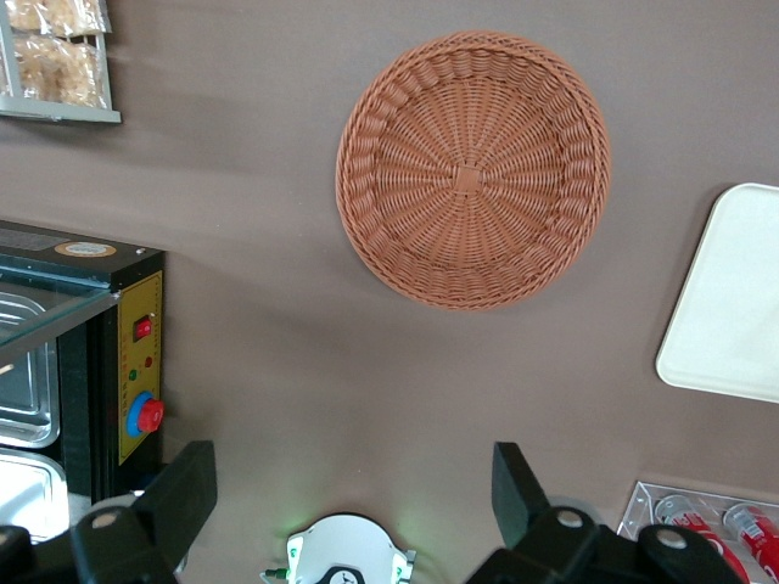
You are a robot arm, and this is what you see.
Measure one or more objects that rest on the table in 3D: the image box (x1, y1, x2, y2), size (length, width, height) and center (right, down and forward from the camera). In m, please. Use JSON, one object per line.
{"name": "round wicker basket", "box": [336, 32, 610, 310], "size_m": [0.282, 0.282, 0.057], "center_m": [0.089, -0.126, 0.533]}

